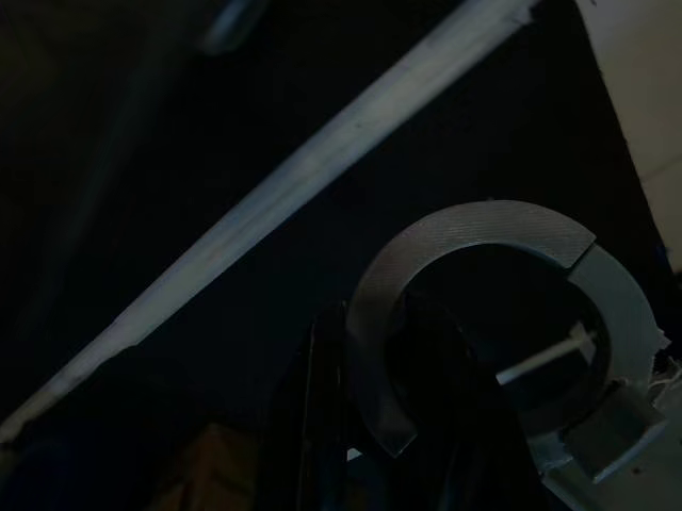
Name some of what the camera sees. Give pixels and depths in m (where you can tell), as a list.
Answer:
- paler segment (619, 309): 0.088 m
- pale strip (320, 161)

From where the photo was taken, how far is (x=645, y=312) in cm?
9.0

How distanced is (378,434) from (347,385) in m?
0.01

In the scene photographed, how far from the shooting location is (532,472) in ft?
0.20

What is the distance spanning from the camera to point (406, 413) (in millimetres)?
87

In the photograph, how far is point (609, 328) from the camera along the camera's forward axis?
8.8cm

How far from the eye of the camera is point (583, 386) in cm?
9.3

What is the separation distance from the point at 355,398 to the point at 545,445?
0.134 feet

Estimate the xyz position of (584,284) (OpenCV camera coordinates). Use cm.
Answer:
(4.9, 0.7, 8.7)

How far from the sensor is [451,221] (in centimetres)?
8.9

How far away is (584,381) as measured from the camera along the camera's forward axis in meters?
0.09

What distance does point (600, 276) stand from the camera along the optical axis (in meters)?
0.09

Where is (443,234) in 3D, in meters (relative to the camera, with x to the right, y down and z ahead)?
(0.021, -0.003, 0.089)
